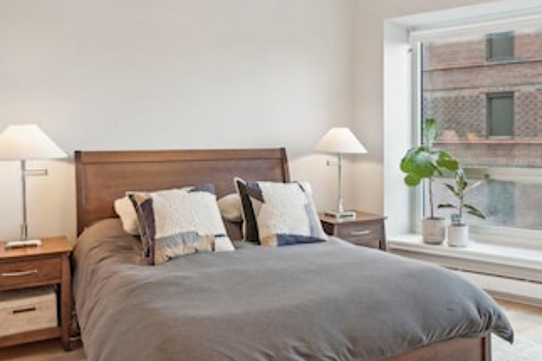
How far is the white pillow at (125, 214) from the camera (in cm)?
351.4
